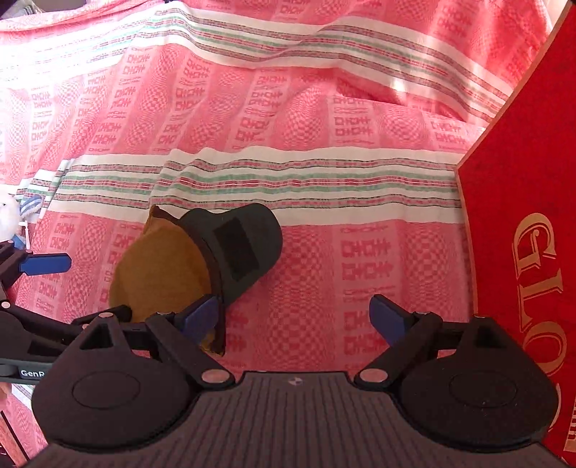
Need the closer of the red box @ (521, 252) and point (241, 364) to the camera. red box @ (521, 252)
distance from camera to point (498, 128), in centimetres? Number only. 14
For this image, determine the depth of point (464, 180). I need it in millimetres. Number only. 190
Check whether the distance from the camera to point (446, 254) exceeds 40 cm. No
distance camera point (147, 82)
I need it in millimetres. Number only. 276
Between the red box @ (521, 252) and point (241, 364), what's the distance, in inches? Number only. 8
